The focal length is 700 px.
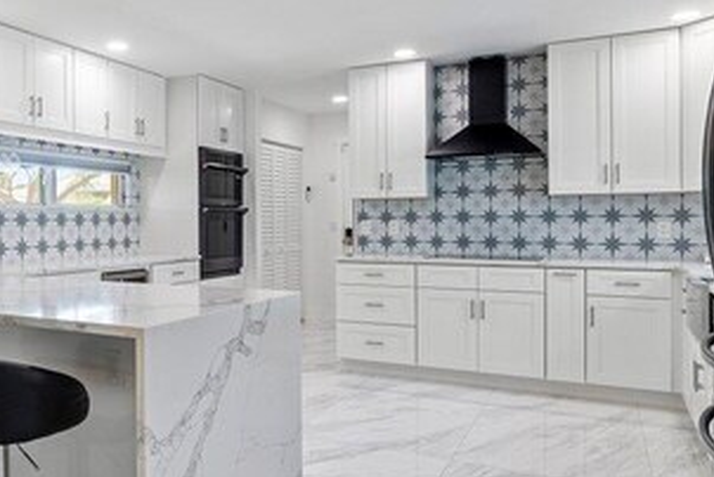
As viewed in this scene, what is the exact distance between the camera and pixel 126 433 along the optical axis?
7.13ft

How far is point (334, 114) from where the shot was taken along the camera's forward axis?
7.69 metres

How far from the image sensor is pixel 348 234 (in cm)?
719

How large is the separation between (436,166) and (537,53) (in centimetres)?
105

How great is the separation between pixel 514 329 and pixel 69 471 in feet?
10.8

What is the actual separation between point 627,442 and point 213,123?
11.8 ft

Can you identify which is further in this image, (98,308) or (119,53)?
(119,53)

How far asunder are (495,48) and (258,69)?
5.59 ft

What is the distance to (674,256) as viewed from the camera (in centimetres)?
513

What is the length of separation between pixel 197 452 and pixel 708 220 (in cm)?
150

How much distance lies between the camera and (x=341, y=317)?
5354 mm

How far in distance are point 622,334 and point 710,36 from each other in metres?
1.88

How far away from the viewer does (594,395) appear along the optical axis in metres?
4.87

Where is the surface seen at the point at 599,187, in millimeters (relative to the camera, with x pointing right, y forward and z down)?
(1527, 5041, -335)

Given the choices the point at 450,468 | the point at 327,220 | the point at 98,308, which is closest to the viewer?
the point at 98,308

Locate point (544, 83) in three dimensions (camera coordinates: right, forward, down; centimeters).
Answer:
(127, 536, -110)

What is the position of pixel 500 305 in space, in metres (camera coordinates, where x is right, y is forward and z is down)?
(0.90, 4.94, 0.45)

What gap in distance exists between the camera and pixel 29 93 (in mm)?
4004

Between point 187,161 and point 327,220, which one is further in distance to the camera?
point 327,220

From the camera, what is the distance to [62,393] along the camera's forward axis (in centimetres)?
173

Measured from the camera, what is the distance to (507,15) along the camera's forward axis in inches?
170

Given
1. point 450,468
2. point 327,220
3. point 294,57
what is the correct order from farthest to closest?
point 327,220
point 294,57
point 450,468
